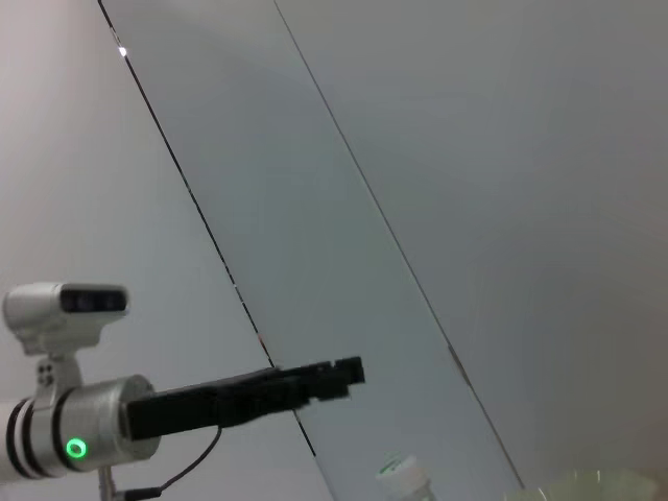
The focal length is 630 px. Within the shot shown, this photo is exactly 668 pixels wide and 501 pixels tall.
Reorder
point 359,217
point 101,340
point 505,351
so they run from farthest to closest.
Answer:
1. point 101,340
2. point 359,217
3. point 505,351

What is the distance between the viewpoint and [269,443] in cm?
96.5

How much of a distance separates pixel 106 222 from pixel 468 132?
23.52 inches

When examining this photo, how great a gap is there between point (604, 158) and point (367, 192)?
28.0 centimetres

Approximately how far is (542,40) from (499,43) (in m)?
0.040

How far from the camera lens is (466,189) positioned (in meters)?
0.604

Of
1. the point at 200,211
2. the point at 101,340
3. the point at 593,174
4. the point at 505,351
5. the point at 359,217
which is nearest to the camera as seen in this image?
the point at 593,174

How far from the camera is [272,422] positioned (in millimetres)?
978

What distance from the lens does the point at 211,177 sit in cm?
97.6

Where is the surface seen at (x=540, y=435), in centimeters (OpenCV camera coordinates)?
(19.6, 18.1, 62.7)

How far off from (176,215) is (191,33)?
0.280m

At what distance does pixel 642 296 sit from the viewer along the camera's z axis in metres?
0.505

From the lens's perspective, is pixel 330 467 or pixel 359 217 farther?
pixel 330 467

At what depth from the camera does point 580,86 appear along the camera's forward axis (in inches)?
19.26

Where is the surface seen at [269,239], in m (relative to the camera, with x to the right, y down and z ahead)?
(-0.102, -0.018, 0.904)

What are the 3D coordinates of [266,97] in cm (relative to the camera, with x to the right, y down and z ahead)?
(-9.4, -19.6, 80.6)

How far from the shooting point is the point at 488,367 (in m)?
0.652

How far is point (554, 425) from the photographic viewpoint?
1.998 feet

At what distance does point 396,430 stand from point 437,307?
0.213m

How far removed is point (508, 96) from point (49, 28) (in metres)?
0.794

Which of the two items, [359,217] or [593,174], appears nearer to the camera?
[593,174]

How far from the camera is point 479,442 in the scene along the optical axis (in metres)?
0.696

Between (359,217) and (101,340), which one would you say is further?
(101,340)
